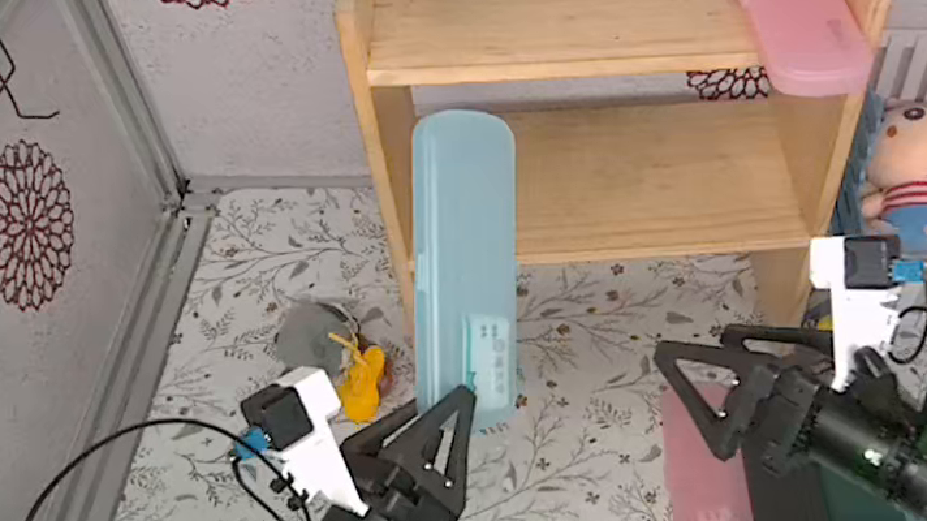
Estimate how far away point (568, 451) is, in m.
1.002
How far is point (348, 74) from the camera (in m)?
0.715
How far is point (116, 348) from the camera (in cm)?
113.7
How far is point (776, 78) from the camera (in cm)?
70.5
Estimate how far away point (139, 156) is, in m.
1.218
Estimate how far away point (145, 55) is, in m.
1.133
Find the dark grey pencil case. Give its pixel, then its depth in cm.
(792, 498), 94.3 cm
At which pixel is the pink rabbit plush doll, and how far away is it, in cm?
(919, 149), 107.0 cm
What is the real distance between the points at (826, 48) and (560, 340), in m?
0.489
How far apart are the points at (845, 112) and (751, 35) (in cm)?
11.1
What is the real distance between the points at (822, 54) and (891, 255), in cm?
21.1
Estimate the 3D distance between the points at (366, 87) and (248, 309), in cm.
49.0
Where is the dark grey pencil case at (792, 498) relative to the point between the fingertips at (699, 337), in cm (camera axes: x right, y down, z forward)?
12.6, 17.6, 30.3
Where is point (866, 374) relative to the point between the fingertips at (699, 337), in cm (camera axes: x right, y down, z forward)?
9.6, 1.9, -4.9
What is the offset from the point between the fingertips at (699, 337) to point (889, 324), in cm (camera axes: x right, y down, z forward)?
10.3, -1.2, -7.1
